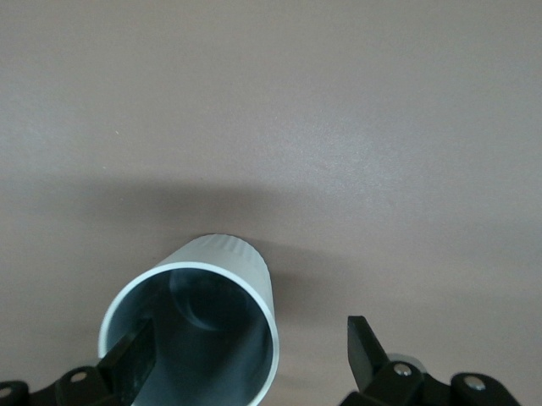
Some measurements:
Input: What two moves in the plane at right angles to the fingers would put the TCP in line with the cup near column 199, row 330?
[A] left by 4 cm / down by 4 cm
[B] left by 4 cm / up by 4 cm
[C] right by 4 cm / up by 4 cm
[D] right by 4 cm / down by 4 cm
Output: [A]
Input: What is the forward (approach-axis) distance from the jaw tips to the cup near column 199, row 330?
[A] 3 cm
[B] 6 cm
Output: [B]
